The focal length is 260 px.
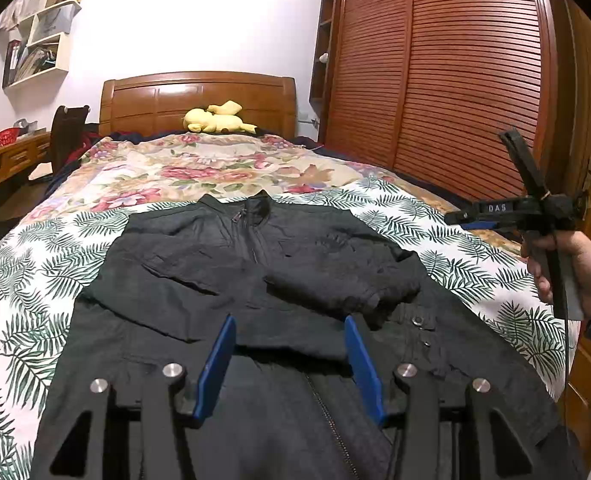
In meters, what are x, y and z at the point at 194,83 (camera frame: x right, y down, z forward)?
(-0.713, -1.125, 1.543)

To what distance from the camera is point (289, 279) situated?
0.314 m

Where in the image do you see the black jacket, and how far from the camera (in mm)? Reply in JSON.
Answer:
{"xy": [252, 267], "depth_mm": 378}

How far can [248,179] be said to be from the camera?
0.869m

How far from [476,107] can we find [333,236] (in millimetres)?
810

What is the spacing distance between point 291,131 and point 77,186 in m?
1.610

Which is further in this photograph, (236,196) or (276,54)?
(276,54)

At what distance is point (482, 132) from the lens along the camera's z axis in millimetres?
719

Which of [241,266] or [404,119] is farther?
[404,119]

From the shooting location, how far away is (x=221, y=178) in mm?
870

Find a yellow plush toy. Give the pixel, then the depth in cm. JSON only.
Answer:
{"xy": [218, 119], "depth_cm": 153.9}

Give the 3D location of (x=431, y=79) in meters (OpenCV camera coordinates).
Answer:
(0.581, -0.694, 0.864)

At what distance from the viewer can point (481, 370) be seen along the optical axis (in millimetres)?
217

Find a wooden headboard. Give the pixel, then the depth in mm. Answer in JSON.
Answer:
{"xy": [198, 100], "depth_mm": 1581}

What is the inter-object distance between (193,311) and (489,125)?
1032 millimetres

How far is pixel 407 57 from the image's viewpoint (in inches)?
36.93

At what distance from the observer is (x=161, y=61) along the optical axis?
1403 millimetres

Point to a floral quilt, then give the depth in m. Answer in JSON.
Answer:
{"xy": [192, 164], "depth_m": 1.047}

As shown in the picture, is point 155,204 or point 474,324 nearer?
point 474,324

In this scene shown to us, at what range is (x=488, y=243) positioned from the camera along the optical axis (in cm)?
50.9

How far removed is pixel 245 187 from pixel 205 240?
0.380 m
